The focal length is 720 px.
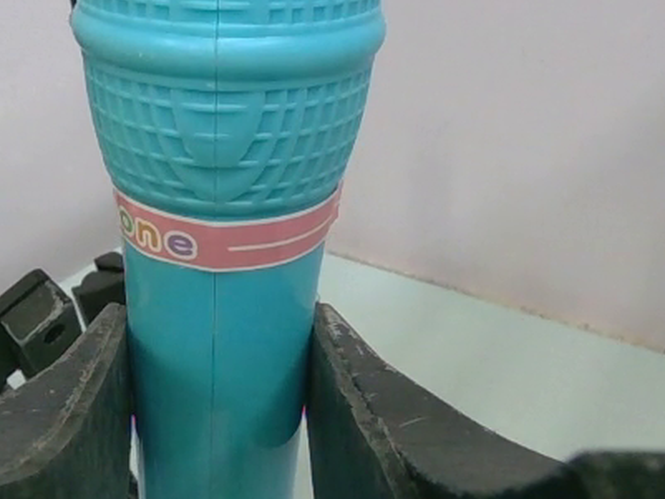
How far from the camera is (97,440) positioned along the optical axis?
0.288 ft

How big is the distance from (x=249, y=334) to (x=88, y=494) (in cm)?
4.0

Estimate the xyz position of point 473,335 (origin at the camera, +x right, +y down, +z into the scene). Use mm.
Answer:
(139, 88, 757)

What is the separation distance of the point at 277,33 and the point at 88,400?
5.3 centimetres

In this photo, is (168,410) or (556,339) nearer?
(168,410)

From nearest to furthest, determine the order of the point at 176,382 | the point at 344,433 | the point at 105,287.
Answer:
1. the point at 344,433
2. the point at 176,382
3. the point at 105,287

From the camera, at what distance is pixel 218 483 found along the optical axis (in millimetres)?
130

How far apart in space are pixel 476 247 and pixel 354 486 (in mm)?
733

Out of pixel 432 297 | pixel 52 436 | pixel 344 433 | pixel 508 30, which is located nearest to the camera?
pixel 52 436

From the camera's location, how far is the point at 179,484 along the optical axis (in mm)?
131

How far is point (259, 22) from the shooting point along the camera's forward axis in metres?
0.088

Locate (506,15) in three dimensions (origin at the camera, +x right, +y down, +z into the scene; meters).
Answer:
(0.156, -0.215, 0.681)

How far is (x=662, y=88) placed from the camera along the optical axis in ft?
2.121

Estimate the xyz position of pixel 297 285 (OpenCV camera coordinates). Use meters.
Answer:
(-0.006, 0.006, 0.116)

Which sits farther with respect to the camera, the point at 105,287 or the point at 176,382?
the point at 105,287

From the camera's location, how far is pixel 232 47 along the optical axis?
0.287 feet

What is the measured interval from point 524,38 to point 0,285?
2.141 ft

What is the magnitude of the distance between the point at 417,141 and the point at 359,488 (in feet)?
2.350

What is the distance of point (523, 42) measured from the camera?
68.4cm

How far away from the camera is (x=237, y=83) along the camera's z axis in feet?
0.297

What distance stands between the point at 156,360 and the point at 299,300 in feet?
0.087

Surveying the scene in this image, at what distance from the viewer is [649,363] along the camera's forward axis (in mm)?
719

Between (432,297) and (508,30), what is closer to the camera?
(508,30)
